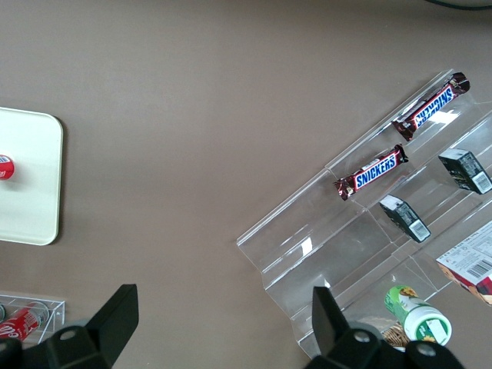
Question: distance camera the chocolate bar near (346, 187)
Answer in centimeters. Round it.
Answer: Roughly 53 centimetres.

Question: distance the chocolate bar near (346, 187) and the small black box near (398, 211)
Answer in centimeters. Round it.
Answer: Roughly 9 centimetres.

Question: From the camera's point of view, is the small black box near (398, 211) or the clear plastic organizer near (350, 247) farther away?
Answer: The clear plastic organizer.

